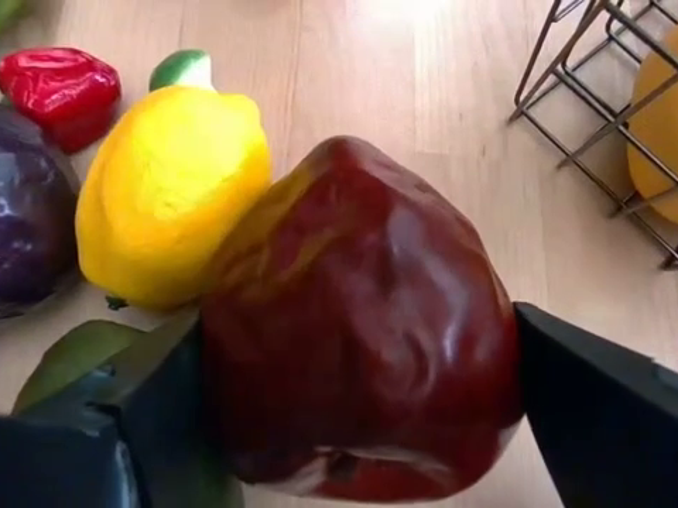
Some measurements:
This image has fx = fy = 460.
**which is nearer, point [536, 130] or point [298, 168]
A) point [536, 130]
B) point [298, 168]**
B

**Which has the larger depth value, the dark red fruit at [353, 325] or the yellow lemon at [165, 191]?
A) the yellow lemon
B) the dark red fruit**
A

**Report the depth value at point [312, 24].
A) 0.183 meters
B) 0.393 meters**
A

